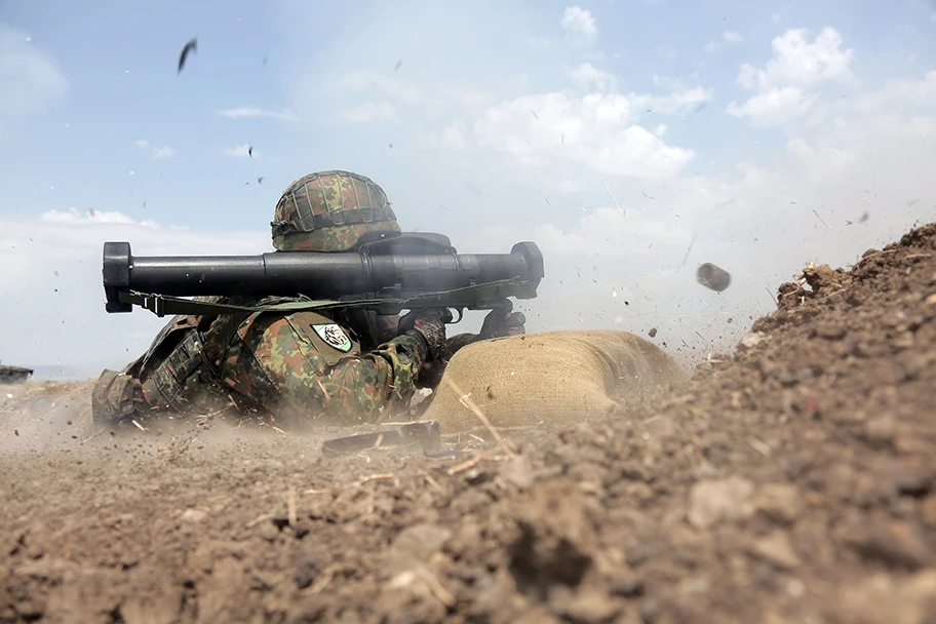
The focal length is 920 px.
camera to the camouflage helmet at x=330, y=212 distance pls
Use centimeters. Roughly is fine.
212
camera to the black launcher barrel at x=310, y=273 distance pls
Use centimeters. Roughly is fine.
198
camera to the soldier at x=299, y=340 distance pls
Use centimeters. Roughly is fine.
190
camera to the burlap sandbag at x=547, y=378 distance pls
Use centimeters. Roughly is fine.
175
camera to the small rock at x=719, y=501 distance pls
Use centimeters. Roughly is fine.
89
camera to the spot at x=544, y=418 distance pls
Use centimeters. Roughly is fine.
170
